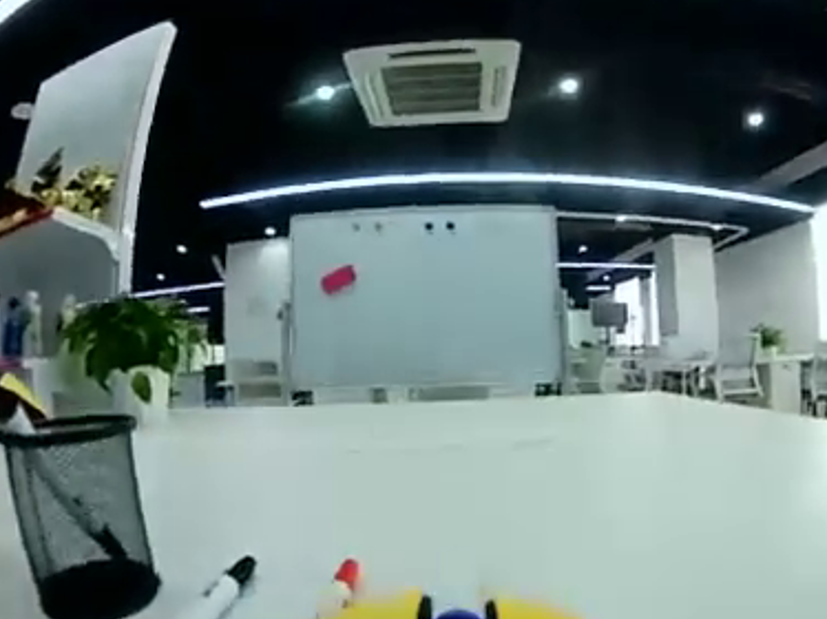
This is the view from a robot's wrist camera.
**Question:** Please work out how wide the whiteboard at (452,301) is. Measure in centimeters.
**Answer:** Approximately 57.9 centimeters.

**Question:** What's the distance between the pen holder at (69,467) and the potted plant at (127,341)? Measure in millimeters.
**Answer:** Approximately 864 millimeters.

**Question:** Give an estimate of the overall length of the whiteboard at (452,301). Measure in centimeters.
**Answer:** Approximately 87.3 centimeters.

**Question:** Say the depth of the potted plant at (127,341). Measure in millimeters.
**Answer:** Approximately 807 millimeters.

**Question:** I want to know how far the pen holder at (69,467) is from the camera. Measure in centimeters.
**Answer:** Approximately 14.9 centimeters.

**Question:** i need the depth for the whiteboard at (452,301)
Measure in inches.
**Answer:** Approximately 58.1 inches.

